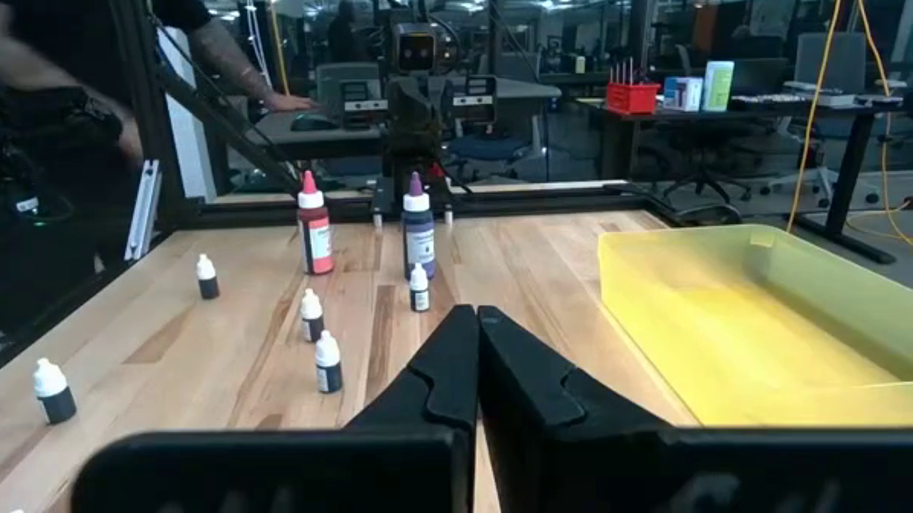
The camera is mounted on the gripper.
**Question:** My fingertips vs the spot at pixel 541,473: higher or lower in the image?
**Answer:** In the image, the fingertips appear higher than the spot at pixel 541,473.

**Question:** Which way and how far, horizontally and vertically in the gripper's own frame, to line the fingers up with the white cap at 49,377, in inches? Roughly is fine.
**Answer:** Aligning the claw with the white cap at 49,377 in the gripper frame takes 10 inches to the left and 6 inches down.

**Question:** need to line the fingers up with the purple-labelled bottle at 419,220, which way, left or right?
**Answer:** The purple-labelled bottle at 419,220? left.

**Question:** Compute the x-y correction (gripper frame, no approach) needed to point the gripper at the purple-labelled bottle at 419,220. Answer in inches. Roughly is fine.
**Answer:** Go 1 inch to the left and 4 inches down.

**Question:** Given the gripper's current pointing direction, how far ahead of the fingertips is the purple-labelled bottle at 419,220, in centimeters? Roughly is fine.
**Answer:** Around 35 centimeters forward.

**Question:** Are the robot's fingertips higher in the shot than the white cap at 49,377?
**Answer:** Yes.

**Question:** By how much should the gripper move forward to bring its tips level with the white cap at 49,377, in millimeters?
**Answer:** 181 millimeters more.

